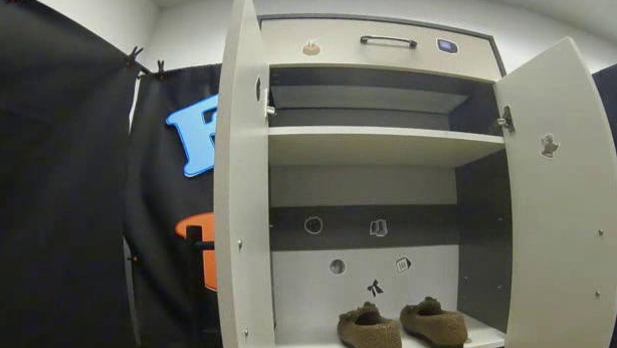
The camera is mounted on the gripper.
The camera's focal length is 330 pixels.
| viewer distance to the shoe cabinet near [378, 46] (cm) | 61 |
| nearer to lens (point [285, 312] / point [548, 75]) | point [548, 75] |
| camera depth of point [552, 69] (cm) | 42 |
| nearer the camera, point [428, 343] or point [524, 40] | point [428, 343] |
